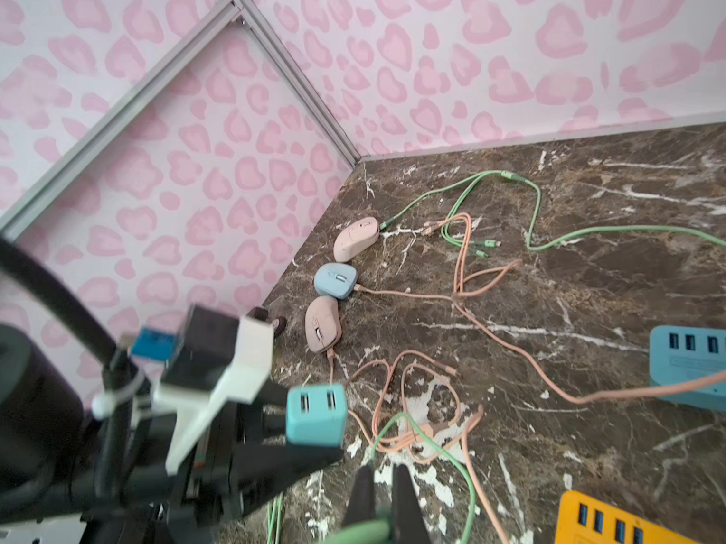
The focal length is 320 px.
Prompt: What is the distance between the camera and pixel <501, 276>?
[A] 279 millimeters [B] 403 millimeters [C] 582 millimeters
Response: B

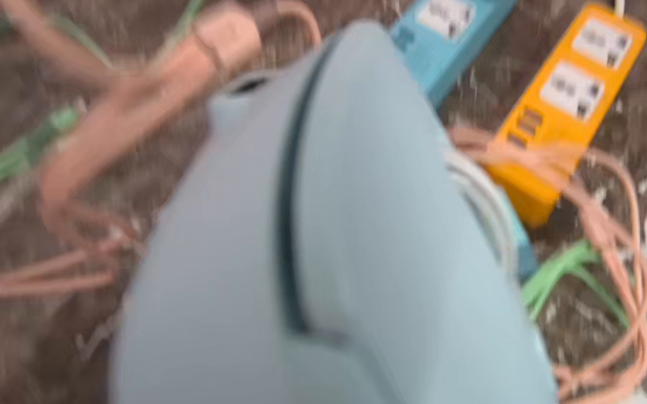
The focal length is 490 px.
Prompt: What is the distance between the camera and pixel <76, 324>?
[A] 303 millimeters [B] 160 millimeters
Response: A

